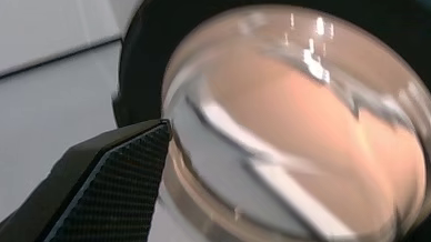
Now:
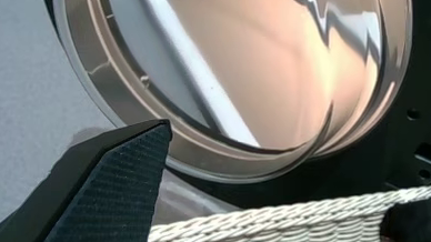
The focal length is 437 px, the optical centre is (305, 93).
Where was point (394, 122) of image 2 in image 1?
out of view
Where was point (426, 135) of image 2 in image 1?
out of view
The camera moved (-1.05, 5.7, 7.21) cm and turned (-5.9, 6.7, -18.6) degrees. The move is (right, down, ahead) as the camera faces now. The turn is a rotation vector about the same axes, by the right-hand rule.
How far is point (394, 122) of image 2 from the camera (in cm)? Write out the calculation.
Match in image 1: out of view, so can't triangulate
Estimated depth ≈ 35.5 cm
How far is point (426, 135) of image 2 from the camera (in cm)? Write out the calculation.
Match in image 1: out of view, so can't triangulate
Estimated depth ≈ 34.7 cm
